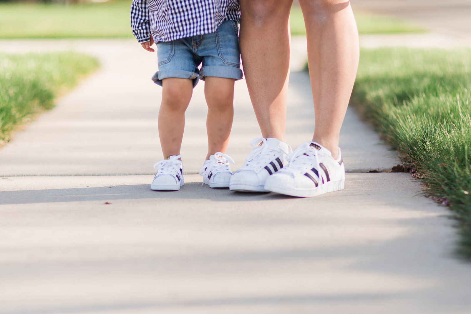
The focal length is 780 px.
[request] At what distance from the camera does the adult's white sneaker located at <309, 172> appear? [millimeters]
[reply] About 2151 mm.
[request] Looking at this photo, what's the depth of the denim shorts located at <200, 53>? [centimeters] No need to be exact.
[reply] About 233 cm.
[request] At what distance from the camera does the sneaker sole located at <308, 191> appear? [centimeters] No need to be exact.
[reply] About 214 cm.
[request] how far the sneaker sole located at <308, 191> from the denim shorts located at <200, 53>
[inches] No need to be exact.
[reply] About 21 in.
